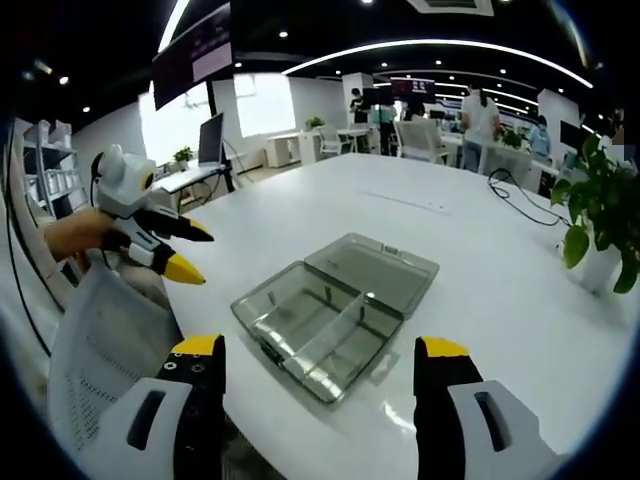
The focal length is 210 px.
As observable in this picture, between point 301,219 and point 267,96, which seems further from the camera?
point 267,96

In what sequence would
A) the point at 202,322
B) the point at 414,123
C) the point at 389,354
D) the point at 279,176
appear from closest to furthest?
the point at 389,354, the point at 202,322, the point at 279,176, the point at 414,123

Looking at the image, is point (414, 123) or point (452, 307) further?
point (414, 123)

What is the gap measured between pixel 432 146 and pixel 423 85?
110.4cm

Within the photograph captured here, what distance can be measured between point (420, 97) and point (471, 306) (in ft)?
9.28

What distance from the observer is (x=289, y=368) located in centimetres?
15.9

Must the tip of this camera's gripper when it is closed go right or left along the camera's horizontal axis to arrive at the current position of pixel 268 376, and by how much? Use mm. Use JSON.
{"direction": "left", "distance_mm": 61}

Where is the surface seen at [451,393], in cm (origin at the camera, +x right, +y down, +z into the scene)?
(6.5, 7.4, 7.0)

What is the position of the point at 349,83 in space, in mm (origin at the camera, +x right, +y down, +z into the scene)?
(799, -4463, 4587)

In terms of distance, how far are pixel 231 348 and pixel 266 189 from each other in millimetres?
633

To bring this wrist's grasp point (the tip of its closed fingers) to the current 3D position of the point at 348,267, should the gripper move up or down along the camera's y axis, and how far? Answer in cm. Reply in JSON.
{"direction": "up", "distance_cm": 2.9}

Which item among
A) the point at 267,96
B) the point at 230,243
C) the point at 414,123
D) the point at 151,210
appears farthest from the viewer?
the point at 267,96

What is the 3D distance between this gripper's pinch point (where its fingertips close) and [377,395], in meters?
0.11

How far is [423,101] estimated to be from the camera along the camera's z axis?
199.9 centimetres

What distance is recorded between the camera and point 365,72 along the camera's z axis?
14.431 feet

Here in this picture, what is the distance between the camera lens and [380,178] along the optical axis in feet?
2.42

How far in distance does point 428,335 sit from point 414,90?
9.534 ft

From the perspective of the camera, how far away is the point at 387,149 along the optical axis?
12.335 feet

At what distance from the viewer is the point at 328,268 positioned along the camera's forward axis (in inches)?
11.71

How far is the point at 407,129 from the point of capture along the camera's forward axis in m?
1.80

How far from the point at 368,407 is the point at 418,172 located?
0.87 m

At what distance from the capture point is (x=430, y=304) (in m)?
0.25

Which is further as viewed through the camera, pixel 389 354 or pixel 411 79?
pixel 411 79

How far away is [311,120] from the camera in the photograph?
150.86 inches

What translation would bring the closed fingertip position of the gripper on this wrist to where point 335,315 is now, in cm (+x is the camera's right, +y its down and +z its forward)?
(1.5, 2.9, 13.3)

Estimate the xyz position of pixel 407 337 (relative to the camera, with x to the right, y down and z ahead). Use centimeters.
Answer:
(10.2, 11.0, 21.7)

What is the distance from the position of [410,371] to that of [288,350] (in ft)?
0.46
